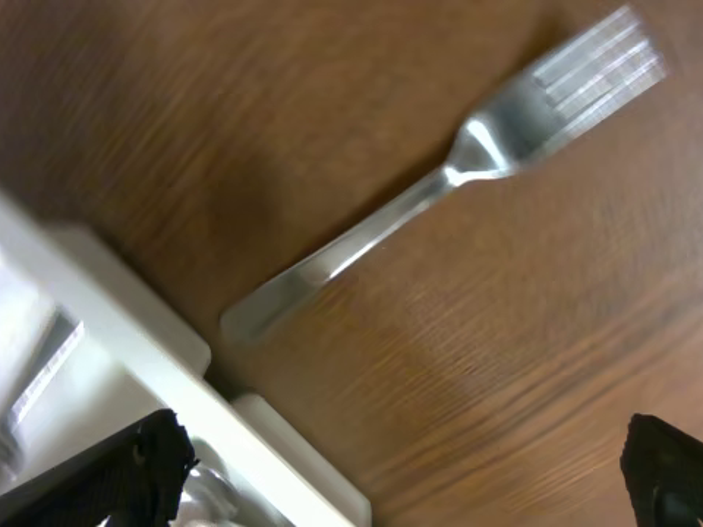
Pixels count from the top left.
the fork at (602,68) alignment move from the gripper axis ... right by 2.6 inches / up by 2.5 inches
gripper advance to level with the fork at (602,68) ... 3.9 inches
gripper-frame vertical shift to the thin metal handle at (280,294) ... down by 1.0 inches
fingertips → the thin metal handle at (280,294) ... 4.7 inches
